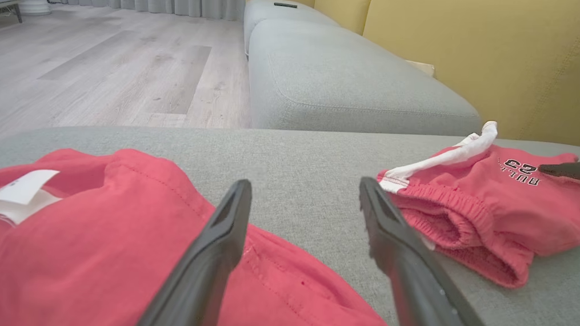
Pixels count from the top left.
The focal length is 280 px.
The point at column 542, row 56 vs the point at column 26, row 279: is the first one farther from the camera?
Answer:
Yes.
What's the camera's distance to the point at column 115, row 49?
Answer:
182 cm from the camera.
Let me know the depth of the point at column 132, row 99.
Answer:
Somewhere near 125 cm.
Where along the depth axis is the point at column 84, row 198, counting from the camera?
Answer:
Somewhere near 16 cm.
